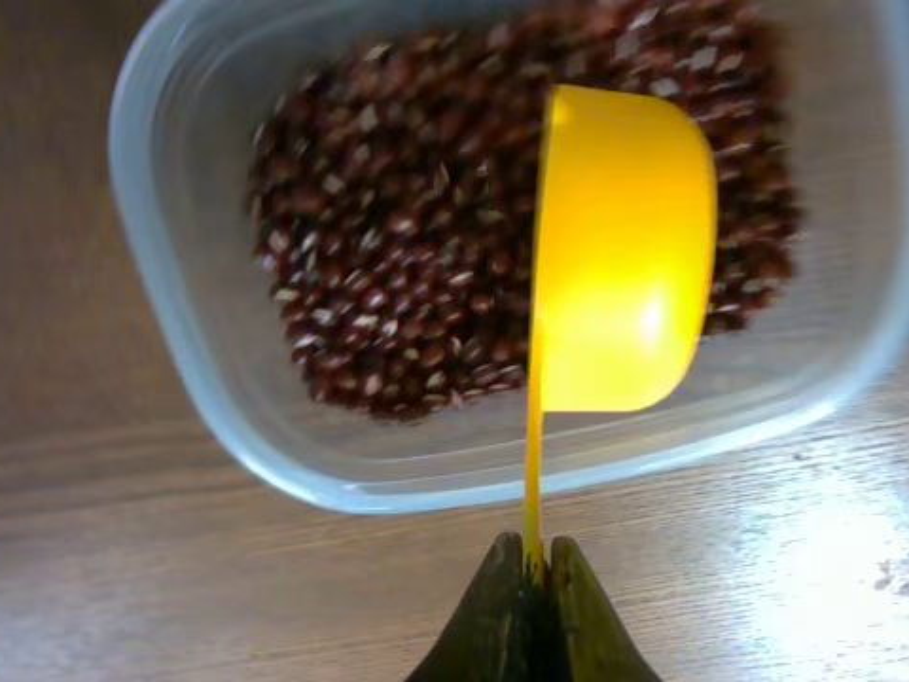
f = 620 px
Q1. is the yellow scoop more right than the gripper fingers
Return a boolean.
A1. true

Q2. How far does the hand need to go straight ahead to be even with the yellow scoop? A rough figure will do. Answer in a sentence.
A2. Ignoring sideways offset, the yellow scoop is ahead of the fingertips along the approach axis by 4 centimetres.

